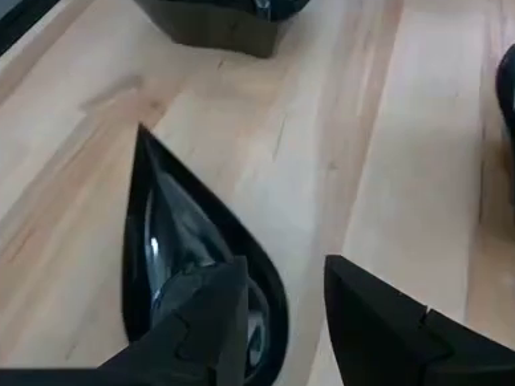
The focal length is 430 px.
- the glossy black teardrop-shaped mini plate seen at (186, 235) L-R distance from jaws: 3.2 centimetres left.
